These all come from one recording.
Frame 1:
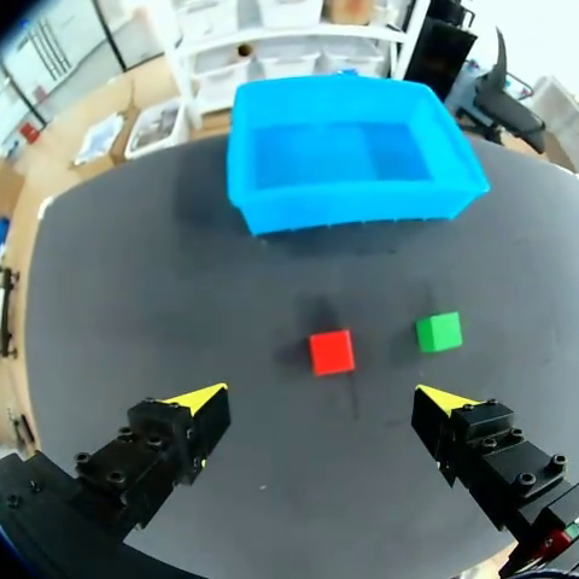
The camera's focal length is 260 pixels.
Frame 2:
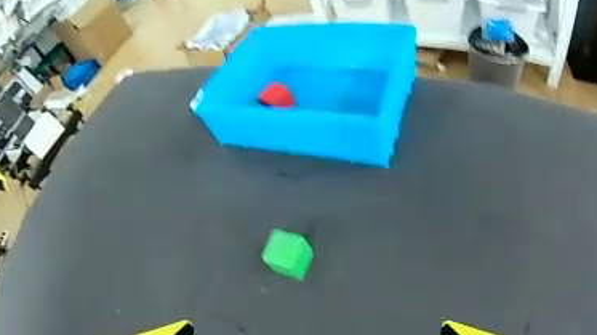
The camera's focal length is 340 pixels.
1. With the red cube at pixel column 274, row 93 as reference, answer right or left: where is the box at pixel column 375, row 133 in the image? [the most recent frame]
right
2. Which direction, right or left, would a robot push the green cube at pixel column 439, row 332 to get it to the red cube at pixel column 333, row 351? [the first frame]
left
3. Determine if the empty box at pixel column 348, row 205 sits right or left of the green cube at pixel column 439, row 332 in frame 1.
left
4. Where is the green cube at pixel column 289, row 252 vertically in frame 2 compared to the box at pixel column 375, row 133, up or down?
down
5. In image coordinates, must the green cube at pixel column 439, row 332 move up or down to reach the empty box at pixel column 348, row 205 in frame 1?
up
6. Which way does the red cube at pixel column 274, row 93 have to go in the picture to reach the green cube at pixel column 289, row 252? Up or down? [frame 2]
down
